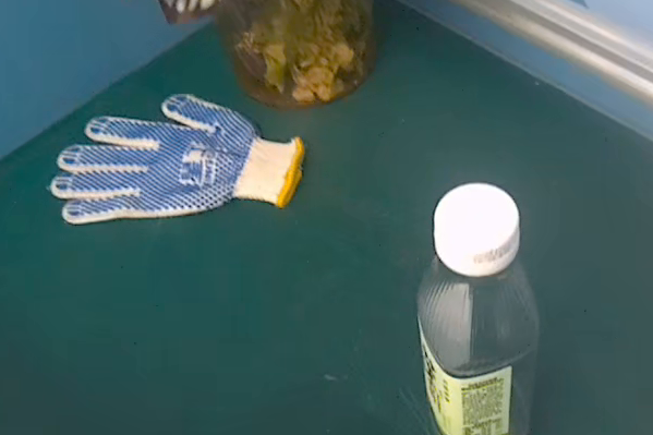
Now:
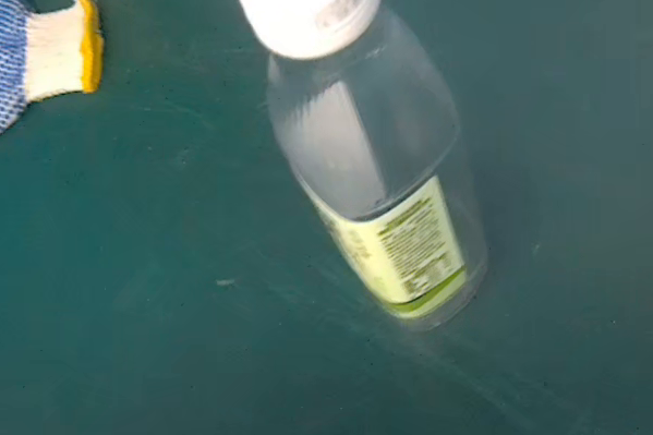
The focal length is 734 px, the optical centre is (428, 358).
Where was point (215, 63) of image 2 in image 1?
[375, 220]
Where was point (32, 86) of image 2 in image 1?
[241, 187]
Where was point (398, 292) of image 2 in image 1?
[457, 433]
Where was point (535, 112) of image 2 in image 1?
[595, 344]
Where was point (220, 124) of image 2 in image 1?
[365, 265]
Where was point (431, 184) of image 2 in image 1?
[506, 371]
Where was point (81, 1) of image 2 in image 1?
[295, 142]
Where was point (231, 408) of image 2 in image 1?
out of view
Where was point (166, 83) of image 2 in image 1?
[336, 221]
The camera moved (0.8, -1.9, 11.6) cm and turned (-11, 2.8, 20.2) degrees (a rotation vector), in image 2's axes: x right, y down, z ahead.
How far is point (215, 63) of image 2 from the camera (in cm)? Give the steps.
Match in image 1: (375, 220)
Lens distortion: small, but non-square pixels can throw off triangulation
Depth ≈ 46.5 cm
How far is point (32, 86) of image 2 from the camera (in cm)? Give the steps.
Match in image 1: (241, 187)
Lens distortion: small, but non-square pixels can throw off triangulation
Depth ≈ 47.9 cm
